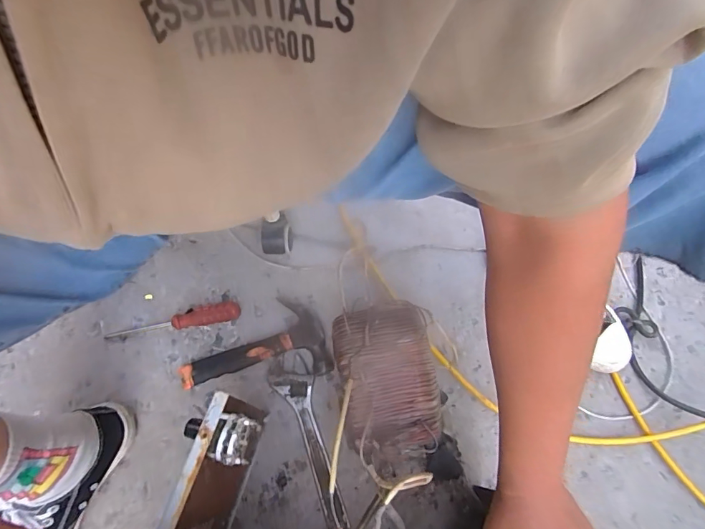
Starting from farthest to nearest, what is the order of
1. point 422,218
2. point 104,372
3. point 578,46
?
point 422,218 → point 104,372 → point 578,46

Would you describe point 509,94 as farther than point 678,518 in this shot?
No

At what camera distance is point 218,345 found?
0.653 meters

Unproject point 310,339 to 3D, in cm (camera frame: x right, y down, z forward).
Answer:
(-5.8, 10.6, 62.0)

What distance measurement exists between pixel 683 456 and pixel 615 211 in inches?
20.86

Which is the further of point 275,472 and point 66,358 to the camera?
point 66,358

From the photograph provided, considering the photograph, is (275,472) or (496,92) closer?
(496,92)

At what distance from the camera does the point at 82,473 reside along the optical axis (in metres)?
0.511

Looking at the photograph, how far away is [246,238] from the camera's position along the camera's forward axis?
0.709 metres

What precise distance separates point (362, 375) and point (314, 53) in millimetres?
344

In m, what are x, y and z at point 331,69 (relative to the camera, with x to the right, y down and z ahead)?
(-0.008, -0.081, 0.180)

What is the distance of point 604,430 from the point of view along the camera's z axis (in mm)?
585

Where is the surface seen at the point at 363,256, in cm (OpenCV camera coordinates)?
(2.0, -1.4, 70.7)

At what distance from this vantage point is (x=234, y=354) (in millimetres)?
631

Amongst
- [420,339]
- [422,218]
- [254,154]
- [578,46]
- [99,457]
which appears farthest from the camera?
[422,218]

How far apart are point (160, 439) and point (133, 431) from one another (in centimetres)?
3.4

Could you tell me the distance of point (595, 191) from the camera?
216 mm

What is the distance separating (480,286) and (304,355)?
0.292m

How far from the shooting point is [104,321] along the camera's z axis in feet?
2.198

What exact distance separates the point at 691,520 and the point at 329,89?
2.281 feet

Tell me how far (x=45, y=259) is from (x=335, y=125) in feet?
0.862

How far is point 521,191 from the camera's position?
0.208 m

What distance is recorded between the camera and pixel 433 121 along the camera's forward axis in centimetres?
22.6
